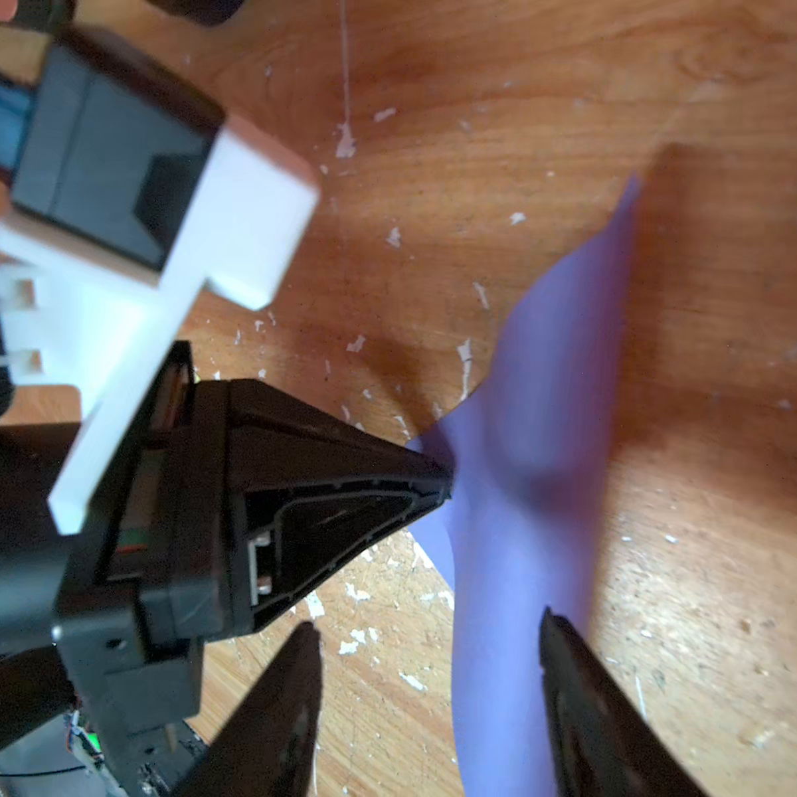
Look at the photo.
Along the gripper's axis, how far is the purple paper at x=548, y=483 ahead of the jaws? 0.050 meters
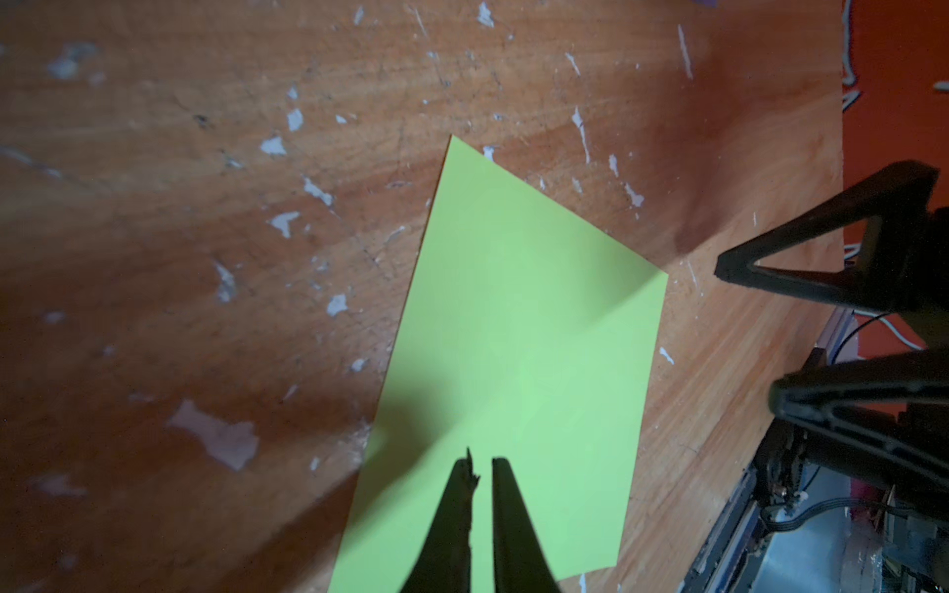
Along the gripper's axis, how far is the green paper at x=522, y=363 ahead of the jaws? 0.040 meters
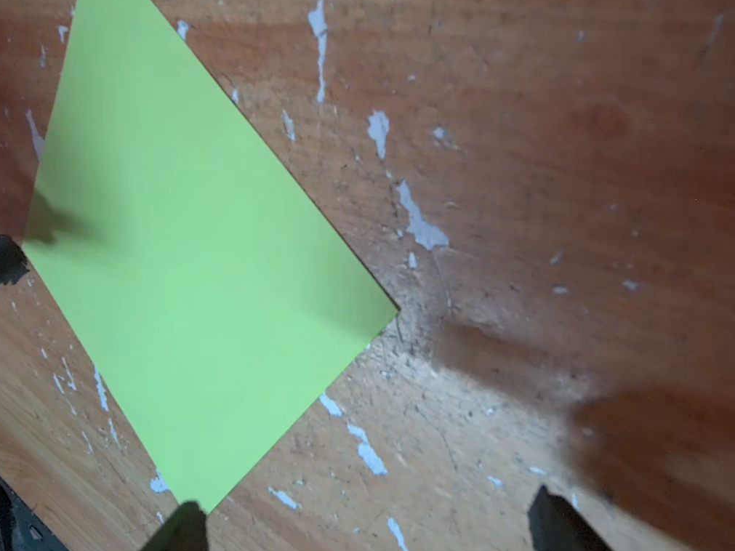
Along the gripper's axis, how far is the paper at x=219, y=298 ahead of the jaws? 0.072 meters
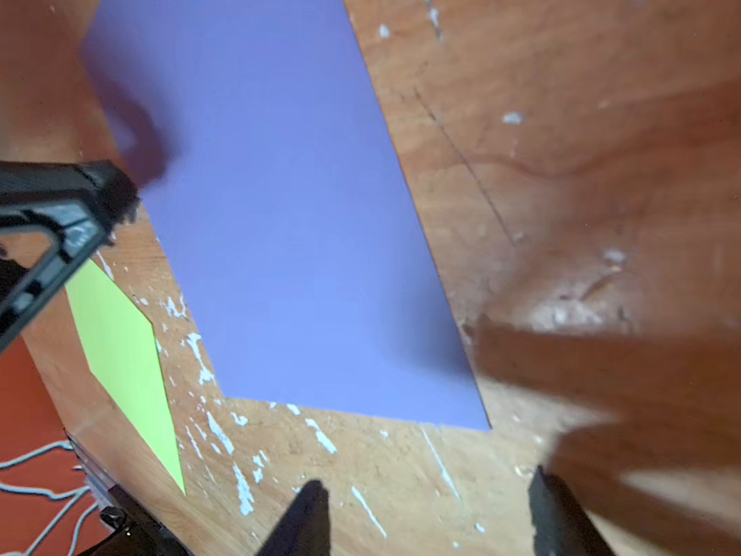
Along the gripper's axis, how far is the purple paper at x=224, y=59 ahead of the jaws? 0.069 meters
